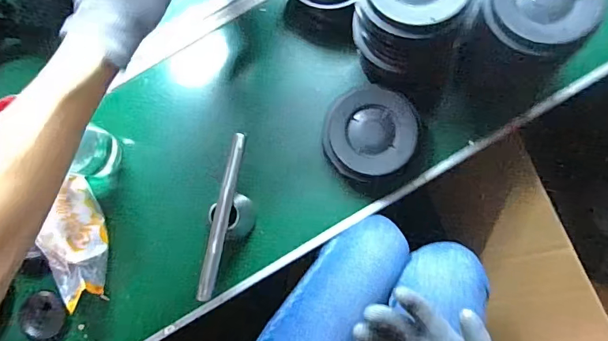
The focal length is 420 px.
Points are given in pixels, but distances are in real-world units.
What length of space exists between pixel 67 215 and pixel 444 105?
504 mm

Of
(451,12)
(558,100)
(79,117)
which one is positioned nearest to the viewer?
(79,117)

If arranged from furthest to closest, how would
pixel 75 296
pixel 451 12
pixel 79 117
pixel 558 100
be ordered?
pixel 558 100, pixel 75 296, pixel 451 12, pixel 79 117

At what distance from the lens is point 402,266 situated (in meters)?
0.51

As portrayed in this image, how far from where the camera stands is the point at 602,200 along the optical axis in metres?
0.82

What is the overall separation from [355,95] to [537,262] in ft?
1.29

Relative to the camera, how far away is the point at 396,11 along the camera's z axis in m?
0.42

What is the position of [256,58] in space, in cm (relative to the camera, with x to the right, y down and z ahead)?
(-6.8, -16.1, 60.5)

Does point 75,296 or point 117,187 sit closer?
point 75,296

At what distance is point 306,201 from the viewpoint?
586 mm

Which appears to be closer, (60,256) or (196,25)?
(60,256)

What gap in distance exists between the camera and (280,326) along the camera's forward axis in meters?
0.52

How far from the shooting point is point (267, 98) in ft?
1.97

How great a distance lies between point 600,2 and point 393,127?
0.804ft

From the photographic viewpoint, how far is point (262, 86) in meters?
0.60

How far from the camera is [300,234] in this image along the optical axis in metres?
0.59

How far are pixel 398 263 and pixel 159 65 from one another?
1.388 feet

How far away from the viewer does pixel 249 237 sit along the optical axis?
1.853 ft

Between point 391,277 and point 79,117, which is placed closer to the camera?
point 79,117

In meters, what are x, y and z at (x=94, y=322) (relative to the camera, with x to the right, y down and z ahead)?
(-0.279, 0.202, 0.561)

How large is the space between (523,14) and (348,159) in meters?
0.25

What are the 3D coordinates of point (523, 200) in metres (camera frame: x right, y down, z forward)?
(0.325, 0.045, 0.625)

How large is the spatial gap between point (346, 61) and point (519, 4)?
8.64 inches
